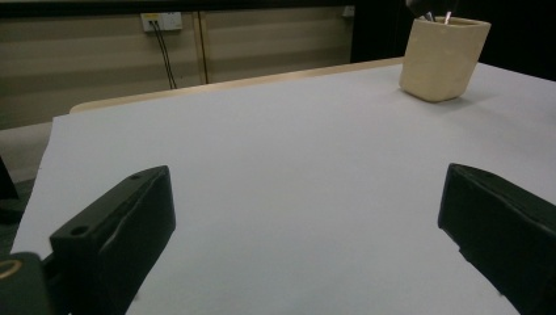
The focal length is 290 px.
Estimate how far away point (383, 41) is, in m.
1.32
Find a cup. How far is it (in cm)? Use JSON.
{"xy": [442, 58], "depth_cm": 39.3}
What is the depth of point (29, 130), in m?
1.35
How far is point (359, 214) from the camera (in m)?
0.24
